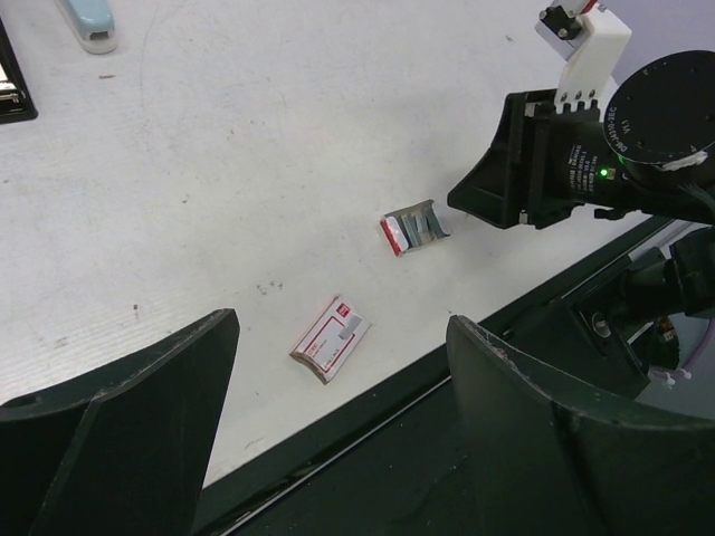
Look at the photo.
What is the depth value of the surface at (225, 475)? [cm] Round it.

32

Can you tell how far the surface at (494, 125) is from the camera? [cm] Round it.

55

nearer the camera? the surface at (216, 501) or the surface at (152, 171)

surface at (216, 501)

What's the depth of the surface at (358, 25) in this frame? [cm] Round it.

51

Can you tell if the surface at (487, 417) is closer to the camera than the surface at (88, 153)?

Yes.

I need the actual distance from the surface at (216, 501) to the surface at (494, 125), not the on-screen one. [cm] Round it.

50

